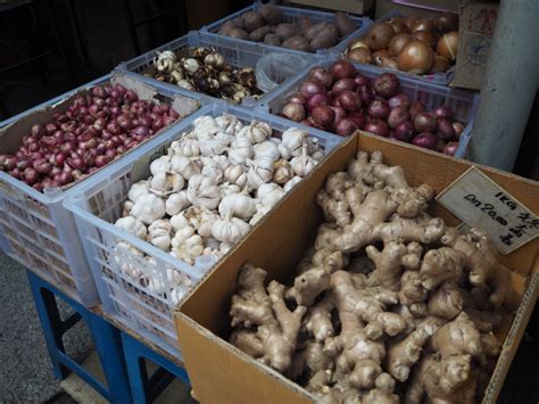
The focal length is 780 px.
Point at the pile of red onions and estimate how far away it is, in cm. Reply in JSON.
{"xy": [371, 108], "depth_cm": 192.4}
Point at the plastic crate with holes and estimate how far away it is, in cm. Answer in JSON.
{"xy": [147, 264], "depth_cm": 143.1}
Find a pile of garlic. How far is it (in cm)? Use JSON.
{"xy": [213, 191], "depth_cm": 159.3}
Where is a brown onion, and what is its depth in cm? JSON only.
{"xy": [416, 57], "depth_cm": 206.1}
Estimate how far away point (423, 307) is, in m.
1.281
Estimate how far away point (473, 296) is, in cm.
134.4
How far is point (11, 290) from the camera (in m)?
2.326
